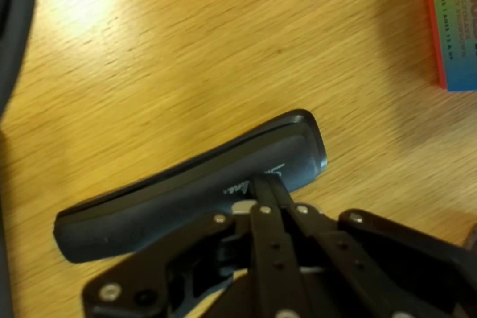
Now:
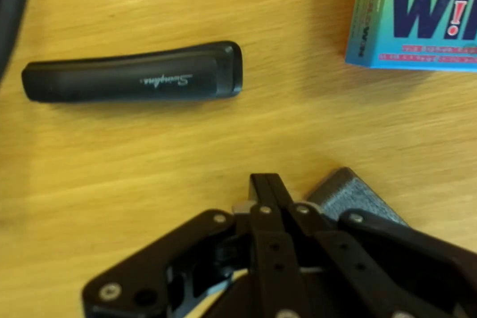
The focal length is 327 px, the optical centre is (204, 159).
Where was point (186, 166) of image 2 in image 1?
hidden
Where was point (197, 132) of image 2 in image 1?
hidden
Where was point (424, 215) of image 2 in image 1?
out of view
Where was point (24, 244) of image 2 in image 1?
out of view
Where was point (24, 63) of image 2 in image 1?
[53, 213]
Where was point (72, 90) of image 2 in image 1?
[125, 233]
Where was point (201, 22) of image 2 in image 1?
[255, 99]
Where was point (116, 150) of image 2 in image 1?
hidden
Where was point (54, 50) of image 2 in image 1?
[85, 185]
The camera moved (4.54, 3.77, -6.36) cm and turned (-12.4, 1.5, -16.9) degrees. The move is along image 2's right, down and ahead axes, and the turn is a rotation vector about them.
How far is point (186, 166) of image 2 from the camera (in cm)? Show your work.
Match in image 1: hidden, so can't triangulate
Estimated depth ≈ 30.3 cm
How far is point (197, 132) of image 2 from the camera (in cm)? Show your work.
Match in image 1: hidden, so can't triangulate
Estimated depth ≈ 29.2 cm
